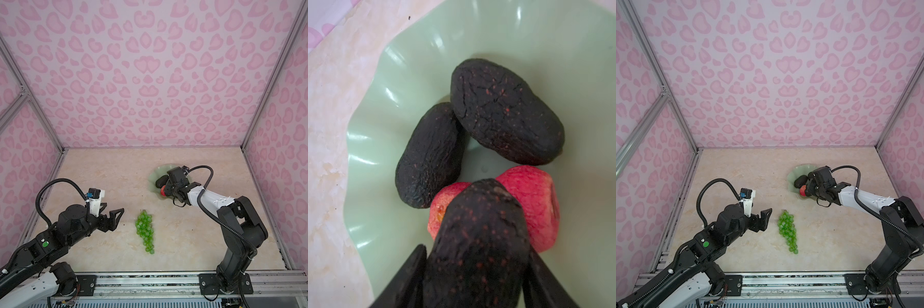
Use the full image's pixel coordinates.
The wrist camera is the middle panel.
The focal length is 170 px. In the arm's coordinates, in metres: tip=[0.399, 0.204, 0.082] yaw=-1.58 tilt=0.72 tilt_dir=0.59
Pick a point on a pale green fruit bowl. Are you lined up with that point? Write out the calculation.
Pale green fruit bowl: at (600, 66)
Going straight down, the gripper lands at: (469, 252)
Error right in the picture: about 0.069 m
Error up in the picture: about 0.093 m
Picture right, in the arm's axes = (cos(yaw), sin(yaw)) = (cos(-1.58), sin(-1.58)) = (-0.009, -1.000)
Picture up, in the arm's axes = (-sin(yaw), cos(yaw)) = (1.000, -0.009)
Move = error right * picture right + error up * picture up = 0.069 * (-0.009, -1.000) + 0.093 * (1.000, -0.009) = (0.092, -0.070) m
Target = tip + move = (0.399, 0.204) + (0.092, -0.070) = (0.491, 0.134) m
Distance to move = sqrt(0.092^2 + (-0.070)^2) = 0.116 m
Lined up (within 0.02 m)? 0.116 >= 0.02, so no
